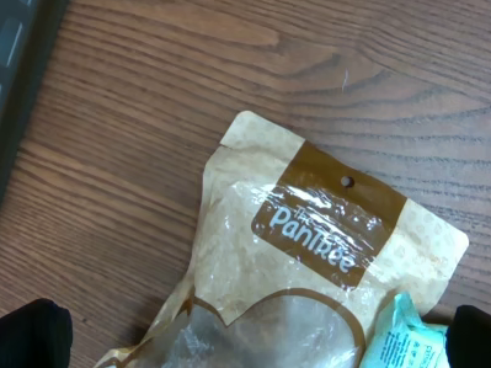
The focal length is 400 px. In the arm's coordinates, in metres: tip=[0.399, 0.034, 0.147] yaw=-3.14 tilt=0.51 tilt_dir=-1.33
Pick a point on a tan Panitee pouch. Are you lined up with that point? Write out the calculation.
Tan Panitee pouch: at (318, 243)
Where the gripper would land: (283, 252)
Gap right in the image ≈ 0.019 m
Gap up in the image ≈ 0.005 m
Image right, in the arm's axes = (cos(yaw), sin(yaw)) = (cos(-3.14), sin(-3.14)) = (-1.000, -0.002)
Image up, in the arm's axes = (-sin(yaw), cos(yaw)) = (0.002, -1.000)
Move = gap right × image right + gap up × image up = 0.019 × (-1.000, -0.002) + 0.005 × (0.002, -1.000) = (-0.019, -0.005) m
Target = tip + move = (0.399, 0.034) + (-0.019, -0.005) = (0.380, 0.029) m
Distance to move = √((-0.019)² + (-0.005)²) = 0.01965 m
Lined up (within 0.02 m)? 0.01965 < 0.02, so yes
